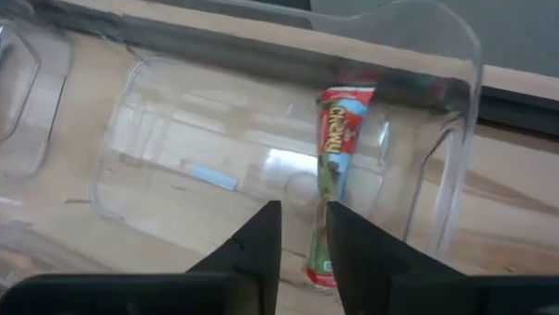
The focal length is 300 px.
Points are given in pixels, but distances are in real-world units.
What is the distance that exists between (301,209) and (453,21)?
0.171 m

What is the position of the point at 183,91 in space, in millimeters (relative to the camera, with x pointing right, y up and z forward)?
(-81, 55, 251)

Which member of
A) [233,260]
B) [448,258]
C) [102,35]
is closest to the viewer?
[233,260]

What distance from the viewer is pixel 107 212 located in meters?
0.246

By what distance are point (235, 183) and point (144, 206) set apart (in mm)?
79

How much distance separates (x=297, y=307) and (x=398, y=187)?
111mm

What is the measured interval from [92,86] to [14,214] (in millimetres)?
134

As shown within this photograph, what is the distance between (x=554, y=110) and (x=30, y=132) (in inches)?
16.45

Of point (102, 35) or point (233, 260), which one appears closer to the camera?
point (233, 260)

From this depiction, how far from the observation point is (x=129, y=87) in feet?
0.854

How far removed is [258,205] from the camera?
0.225 meters

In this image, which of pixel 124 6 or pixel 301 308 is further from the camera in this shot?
pixel 124 6

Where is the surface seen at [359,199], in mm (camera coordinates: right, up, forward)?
(57, -30, 214)

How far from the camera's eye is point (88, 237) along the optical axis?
245 millimetres

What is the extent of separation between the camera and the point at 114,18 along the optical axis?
258mm

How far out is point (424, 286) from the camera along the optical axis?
0.157 ft

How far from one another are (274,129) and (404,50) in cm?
10.9

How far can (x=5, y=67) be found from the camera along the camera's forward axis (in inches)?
11.29

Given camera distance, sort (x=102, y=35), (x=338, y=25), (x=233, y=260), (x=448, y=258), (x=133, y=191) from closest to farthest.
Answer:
(x=233, y=260) < (x=448, y=258) < (x=338, y=25) < (x=133, y=191) < (x=102, y=35)

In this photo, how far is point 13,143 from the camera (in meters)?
0.272

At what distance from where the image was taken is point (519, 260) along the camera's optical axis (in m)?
0.195

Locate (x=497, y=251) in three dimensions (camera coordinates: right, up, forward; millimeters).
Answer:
(144, -62, 198)
